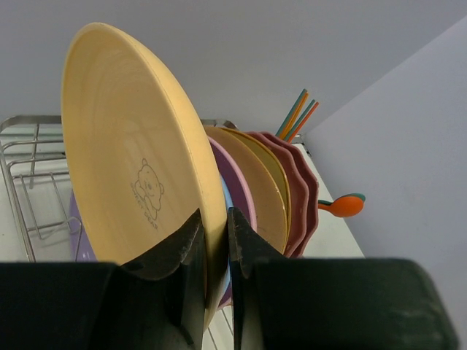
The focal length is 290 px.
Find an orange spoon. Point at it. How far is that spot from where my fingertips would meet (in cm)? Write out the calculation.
Where the fingertips would meet: at (219, 212), depth ~ 14.9 cm
Orange spoon: at (347, 205), depth ~ 38.9 cm
Ahead = object depth - fingertip depth = 38.9 - 14.9 = 24.0 cm
Right of the fingertips ~ 16.6 cm
Down from the fingertips ~ 1.9 cm
Distance = sqrt(ahead**2 + right**2 + down**2) = sqrt(24.0**2 + 16.6**2 + 1.9**2) = 29.2 cm
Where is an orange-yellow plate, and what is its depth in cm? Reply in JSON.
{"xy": [141, 162], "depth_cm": 19.1}
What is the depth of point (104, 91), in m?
0.192
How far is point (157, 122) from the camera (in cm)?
16.1
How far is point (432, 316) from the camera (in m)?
0.030
